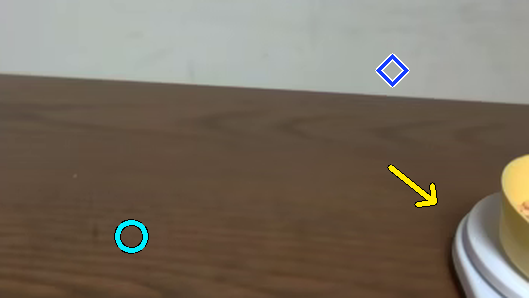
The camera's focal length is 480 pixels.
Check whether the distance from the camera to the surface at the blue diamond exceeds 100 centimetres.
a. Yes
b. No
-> b.
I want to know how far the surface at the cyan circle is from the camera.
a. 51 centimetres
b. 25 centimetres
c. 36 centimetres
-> c.
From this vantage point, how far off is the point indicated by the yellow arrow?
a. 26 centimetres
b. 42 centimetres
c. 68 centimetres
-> b.
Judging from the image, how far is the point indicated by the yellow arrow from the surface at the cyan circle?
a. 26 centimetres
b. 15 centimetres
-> a.
